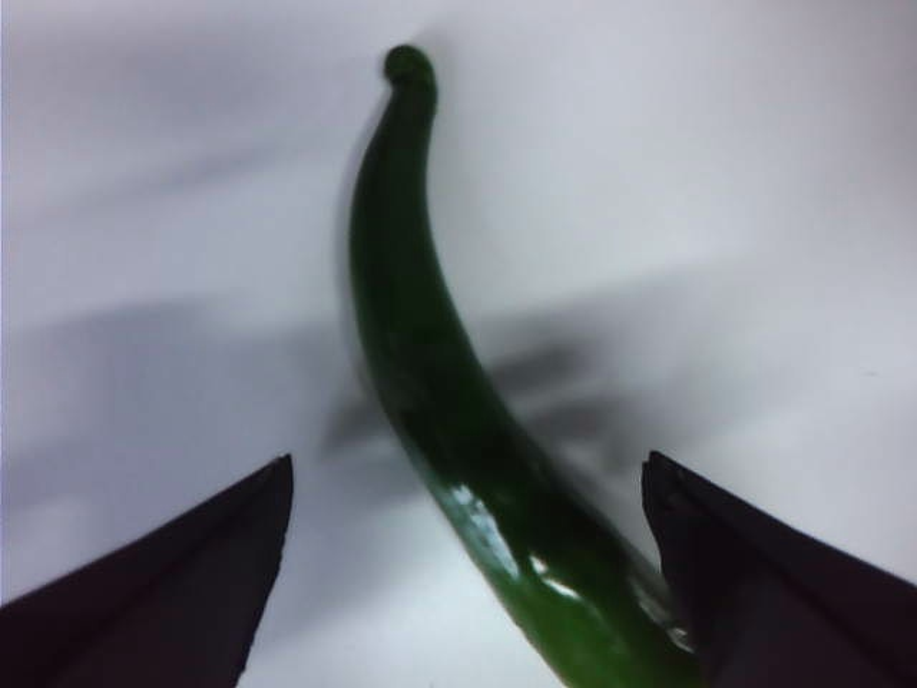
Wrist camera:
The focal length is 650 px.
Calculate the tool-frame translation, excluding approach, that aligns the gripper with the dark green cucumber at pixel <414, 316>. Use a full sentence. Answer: To center the dark green cucumber at pixel <414, 316> on the tool axis, the gripper moves 0.4in left and 1.2in up.
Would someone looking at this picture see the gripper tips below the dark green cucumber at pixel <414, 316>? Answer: Yes.
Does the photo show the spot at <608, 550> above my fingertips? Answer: No.
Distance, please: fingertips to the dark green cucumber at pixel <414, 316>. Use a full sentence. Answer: The dark green cucumber at pixel <414, 316> lies roughly 1.4in from the fingertips.
